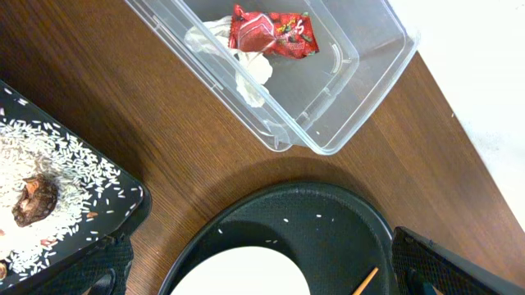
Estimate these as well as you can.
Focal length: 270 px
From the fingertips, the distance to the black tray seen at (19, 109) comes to two hundred seventy-four millimetres.
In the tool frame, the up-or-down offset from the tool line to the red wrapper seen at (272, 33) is fifty-seven millimetres up.
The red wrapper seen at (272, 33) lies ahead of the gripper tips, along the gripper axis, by two hundred fifty-nine millimetres.
